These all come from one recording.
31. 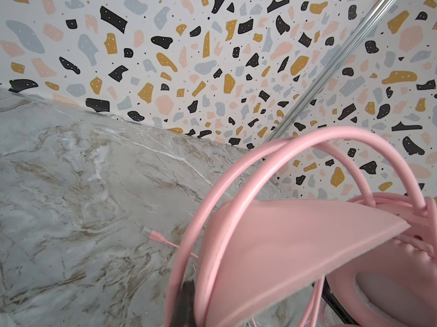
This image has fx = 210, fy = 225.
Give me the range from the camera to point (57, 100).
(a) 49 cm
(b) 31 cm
a
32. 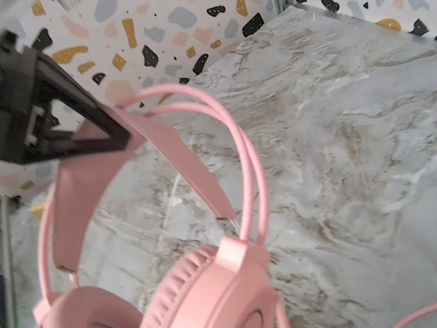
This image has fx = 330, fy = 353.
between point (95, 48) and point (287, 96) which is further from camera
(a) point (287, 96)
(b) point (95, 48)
b
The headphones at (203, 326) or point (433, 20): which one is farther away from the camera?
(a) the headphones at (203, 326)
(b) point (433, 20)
b
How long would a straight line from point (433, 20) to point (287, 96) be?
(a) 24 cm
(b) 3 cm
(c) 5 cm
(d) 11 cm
a
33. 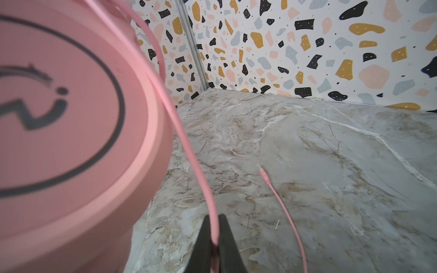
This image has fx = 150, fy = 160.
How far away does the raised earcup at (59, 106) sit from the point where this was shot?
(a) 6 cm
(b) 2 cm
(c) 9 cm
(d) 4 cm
a
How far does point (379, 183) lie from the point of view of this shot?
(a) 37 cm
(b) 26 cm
b
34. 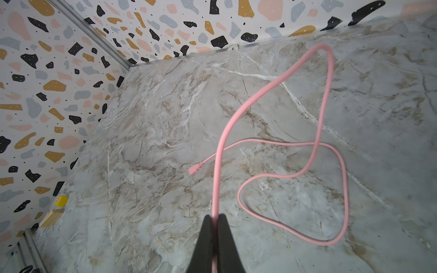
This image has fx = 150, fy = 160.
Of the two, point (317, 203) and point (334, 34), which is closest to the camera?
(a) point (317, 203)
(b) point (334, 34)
a
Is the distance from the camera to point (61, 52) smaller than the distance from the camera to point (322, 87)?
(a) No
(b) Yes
a
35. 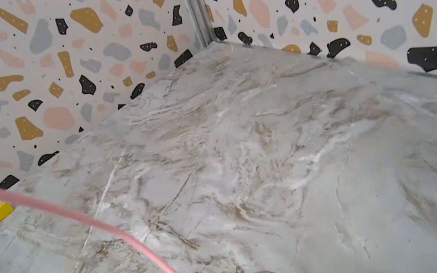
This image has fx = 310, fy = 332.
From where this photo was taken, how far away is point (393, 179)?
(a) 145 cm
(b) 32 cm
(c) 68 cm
b
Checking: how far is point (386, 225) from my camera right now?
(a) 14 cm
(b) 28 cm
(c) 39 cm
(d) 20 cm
b
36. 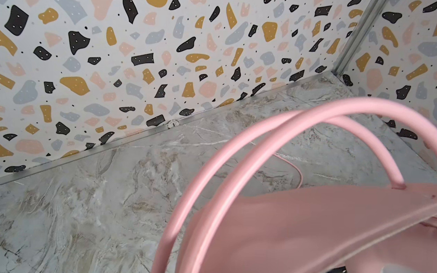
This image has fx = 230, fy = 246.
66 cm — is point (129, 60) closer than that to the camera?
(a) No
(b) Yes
b
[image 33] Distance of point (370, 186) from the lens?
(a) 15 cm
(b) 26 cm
b
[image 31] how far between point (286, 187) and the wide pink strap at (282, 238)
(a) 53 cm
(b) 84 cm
b
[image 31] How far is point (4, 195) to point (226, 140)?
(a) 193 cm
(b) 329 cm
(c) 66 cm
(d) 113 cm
c
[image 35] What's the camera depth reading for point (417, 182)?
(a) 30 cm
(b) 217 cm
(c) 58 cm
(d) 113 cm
a
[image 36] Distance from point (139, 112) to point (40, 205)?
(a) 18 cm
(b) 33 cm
b
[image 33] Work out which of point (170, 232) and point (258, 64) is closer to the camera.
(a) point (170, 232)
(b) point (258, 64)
a
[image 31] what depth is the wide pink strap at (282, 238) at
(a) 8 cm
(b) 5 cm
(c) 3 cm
a
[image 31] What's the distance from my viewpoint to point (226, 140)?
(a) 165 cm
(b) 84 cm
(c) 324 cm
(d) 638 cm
b
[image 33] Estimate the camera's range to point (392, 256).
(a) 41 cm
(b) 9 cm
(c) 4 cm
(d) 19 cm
d
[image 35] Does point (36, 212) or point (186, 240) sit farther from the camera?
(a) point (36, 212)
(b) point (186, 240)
a
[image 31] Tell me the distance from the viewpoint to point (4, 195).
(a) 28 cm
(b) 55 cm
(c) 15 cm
a
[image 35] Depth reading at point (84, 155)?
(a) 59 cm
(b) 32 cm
a
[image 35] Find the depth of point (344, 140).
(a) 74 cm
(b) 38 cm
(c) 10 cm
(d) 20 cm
b
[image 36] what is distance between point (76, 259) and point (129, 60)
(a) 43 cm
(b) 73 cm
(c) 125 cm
a
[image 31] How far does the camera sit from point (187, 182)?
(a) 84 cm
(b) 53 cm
b
